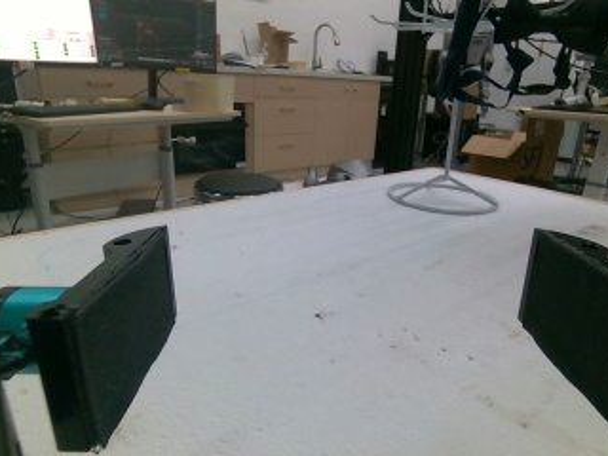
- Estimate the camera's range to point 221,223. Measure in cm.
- 41.2 centimeters.
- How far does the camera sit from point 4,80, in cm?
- 142.1 centimeters.
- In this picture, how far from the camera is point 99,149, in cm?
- 220.6 centimeters.
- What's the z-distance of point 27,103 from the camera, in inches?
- 56.5 inches.
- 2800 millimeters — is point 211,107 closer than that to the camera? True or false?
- True.
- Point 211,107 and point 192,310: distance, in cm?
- 154.2 centimeters.
